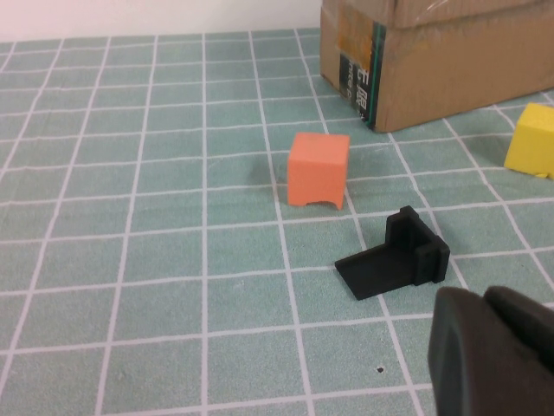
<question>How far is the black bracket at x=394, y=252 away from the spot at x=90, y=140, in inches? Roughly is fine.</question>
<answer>10 inches.</answer>
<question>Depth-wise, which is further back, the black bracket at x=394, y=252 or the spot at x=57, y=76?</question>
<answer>The spot at x=57, y=76.</answer>
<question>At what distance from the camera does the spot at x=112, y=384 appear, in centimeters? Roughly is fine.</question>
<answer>25 centimeters.</answer>
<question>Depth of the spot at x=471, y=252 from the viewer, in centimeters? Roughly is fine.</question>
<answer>31 centimeters.</answer>
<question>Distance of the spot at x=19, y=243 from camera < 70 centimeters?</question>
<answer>Yes.</answer>
